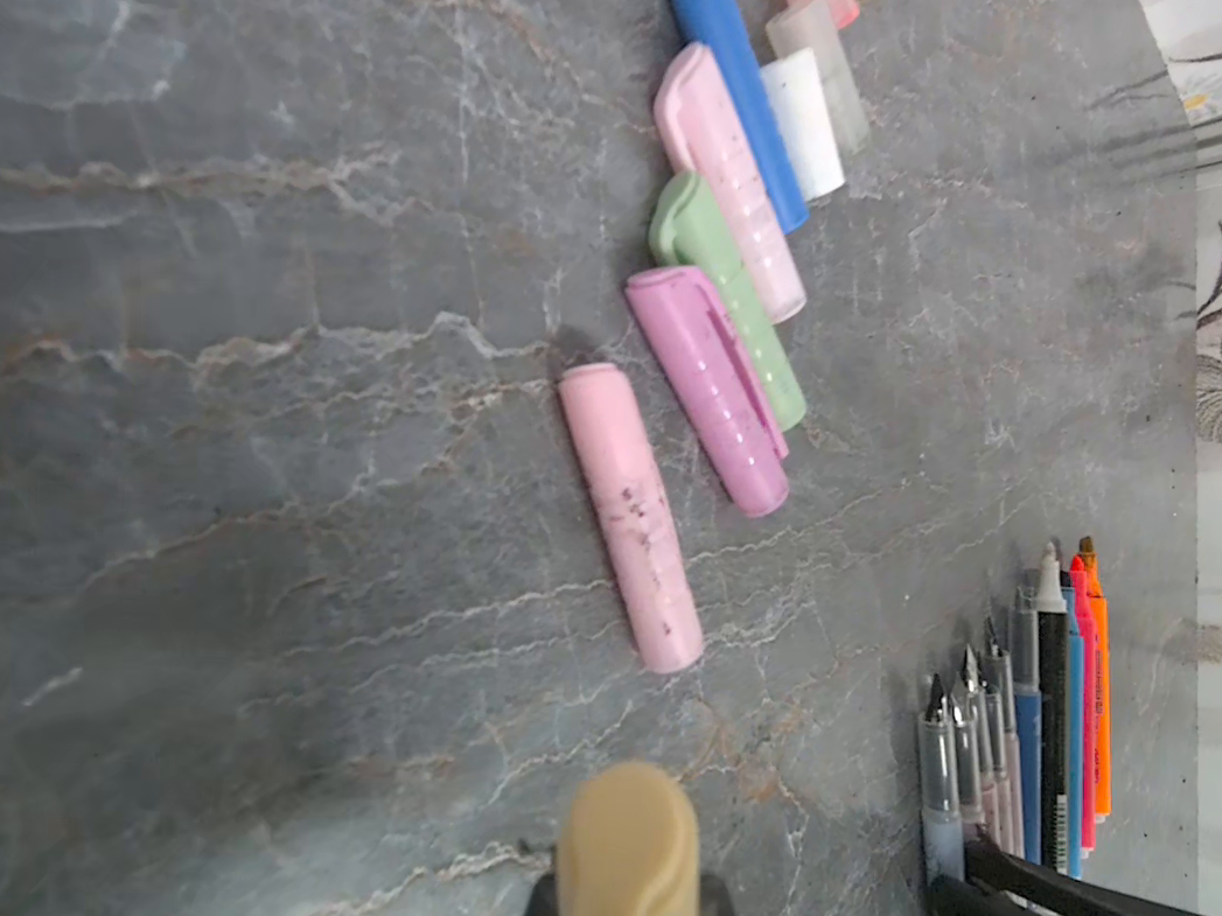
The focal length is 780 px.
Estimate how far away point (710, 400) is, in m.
0.160
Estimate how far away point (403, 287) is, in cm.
11.9
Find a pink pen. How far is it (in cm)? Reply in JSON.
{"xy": [697, 119], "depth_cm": 16.0}
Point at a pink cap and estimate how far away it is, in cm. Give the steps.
Location: (596, 392)
Edges: (587, 364), (682, 669)
Size in the image = √((682 - 587)² + (669 - 364)²) = 319 px
True size ≈ 5.7 cm
Depth = focal length × true size / size in the image = 780 × 5.7 / 319 = 13.9 cm
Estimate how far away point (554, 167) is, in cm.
14.2
